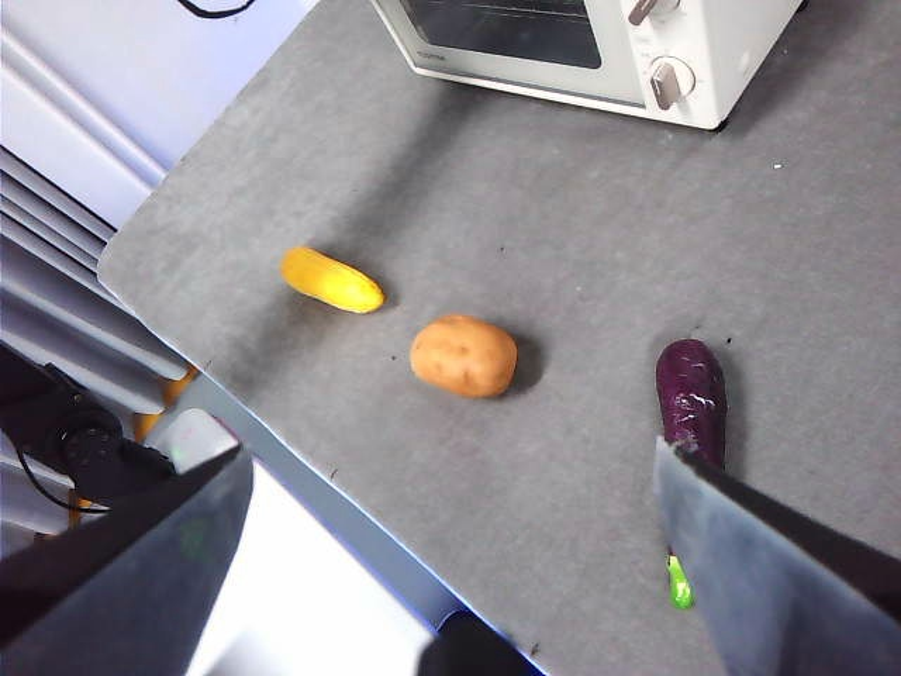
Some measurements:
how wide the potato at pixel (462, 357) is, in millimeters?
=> Close to 60 mm.
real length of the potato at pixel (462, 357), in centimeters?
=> Around 8.5 cm long.
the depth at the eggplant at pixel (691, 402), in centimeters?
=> It's roughly 40.1 cm from the lens.
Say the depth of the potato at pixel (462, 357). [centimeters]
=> Depth: 47.5 cm.
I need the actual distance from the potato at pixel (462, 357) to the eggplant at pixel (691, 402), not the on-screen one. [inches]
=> My estimate is 6.5 in.
